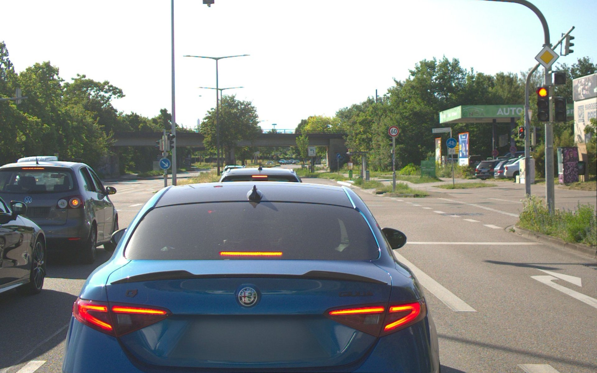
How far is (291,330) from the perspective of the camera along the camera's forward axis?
4662mm

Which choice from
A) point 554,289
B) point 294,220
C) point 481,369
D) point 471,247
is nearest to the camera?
point 294,220

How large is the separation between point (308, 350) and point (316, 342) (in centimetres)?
5

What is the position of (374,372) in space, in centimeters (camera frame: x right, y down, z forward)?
(33, 81, 457)

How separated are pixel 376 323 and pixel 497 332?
5.48 metres

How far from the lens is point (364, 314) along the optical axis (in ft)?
15.1

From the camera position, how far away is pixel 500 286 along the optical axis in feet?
45.8

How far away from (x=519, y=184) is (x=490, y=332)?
5076 centimetres

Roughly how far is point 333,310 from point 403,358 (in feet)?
1.27

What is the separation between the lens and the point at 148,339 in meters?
4.59

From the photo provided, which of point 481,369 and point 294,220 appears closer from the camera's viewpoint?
point 294,220

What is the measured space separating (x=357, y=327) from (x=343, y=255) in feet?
1.92

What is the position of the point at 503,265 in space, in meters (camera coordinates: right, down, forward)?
(3.27, 1.30, 16.79)

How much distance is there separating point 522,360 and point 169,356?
15.2ft

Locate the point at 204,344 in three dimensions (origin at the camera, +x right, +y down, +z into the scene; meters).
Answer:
(-0.40, 0.70, 4.65)

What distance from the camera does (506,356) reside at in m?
8.67

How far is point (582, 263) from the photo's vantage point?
56.9ft

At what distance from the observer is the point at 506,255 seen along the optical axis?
1865cm

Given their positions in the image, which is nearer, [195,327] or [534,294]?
[195,327]

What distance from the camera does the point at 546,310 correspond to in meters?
11.5

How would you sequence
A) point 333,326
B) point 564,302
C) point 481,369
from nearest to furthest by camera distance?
point 333,326 < point 481,369 < point 564,302

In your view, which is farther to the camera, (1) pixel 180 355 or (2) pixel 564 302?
(2) pixel 564 302

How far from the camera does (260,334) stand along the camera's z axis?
4.56m
